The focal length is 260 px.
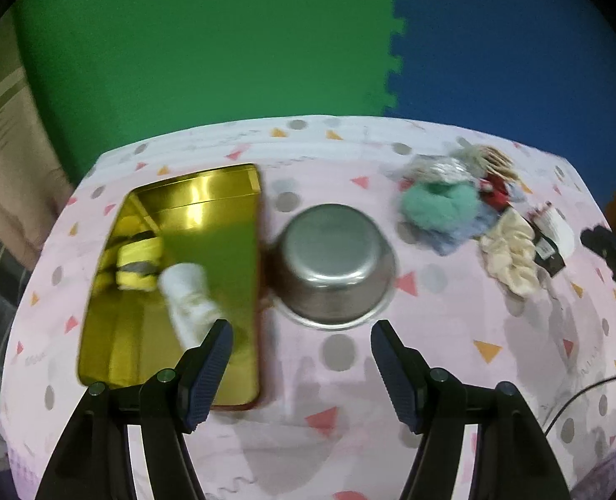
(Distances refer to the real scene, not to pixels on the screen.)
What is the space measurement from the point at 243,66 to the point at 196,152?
168mm

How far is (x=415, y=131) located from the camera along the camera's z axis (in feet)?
1.248

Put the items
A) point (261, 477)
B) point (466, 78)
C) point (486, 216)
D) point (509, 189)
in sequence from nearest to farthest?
point (261, 477) → point (509, 189) → point (486, 216) → point (466, 78)

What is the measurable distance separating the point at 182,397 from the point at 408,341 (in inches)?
7.47

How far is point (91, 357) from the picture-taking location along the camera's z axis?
159mm

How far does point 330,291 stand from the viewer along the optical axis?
197 millimetres

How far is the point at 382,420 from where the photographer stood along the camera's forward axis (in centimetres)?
16.5

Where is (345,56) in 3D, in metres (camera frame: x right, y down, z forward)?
(0.063, -0.316, 0.330)

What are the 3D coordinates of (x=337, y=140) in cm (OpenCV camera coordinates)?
(4.5, -16.6, 36.4)

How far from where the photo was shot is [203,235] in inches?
10.69

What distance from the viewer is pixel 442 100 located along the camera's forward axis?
0.370 m

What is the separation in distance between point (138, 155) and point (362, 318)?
1.572 ft

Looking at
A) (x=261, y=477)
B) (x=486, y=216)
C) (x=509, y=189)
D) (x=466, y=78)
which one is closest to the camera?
(x=261, y=477)

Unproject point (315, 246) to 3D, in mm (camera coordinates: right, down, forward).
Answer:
(6, -3, 210)

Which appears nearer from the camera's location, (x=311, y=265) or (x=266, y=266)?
(x=311, y=265)

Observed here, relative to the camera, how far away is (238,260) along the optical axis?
0.827ft

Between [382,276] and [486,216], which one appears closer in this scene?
[382,276]

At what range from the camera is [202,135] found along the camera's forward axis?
400mm

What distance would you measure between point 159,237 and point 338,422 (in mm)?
274

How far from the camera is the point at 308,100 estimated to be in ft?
1.297

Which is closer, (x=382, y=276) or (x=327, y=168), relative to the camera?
(x=382, y=276)

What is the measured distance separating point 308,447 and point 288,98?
479 mm

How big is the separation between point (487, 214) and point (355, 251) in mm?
181
